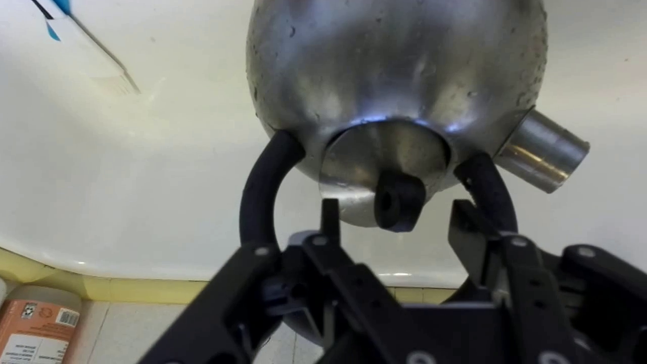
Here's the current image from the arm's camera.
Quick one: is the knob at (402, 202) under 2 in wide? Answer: Yes
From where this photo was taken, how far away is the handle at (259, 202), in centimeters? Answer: 15.2 cm
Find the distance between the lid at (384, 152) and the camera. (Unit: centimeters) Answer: 15.2 cm
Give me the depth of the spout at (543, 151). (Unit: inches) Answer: 7.1 in
